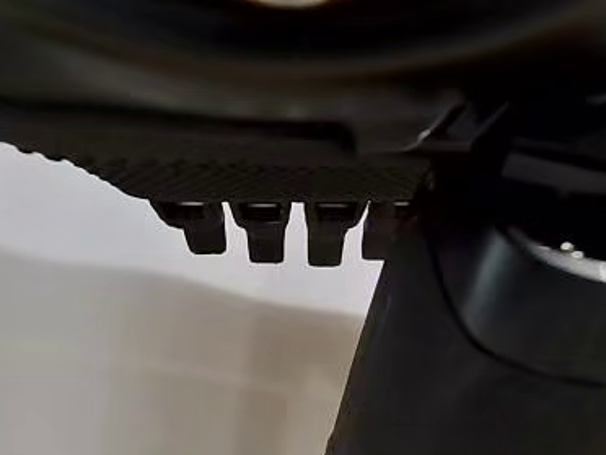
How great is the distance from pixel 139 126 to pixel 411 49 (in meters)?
0.033

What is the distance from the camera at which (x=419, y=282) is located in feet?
0.210

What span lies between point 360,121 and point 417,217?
0.047 feet

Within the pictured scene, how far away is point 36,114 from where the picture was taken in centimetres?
6.4

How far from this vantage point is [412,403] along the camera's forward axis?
66 millimetres

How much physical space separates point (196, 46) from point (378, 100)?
2.0cm

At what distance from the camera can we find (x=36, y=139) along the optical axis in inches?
2.67

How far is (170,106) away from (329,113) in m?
0.018

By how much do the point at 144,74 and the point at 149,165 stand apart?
0.79 inches

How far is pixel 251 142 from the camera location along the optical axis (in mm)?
63

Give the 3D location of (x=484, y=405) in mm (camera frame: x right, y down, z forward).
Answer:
(23, 23, 61)

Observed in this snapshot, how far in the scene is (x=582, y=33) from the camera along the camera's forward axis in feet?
0.164

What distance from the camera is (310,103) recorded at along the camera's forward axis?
5.8cm

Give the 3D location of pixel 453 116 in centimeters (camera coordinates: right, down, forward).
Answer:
(1.8, -1.3, 5.9)

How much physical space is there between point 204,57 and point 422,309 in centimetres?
3.9

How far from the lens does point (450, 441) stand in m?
0.064

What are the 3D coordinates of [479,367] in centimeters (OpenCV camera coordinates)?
(2.2, 1.8, 6.1)

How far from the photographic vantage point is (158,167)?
7.4 cm
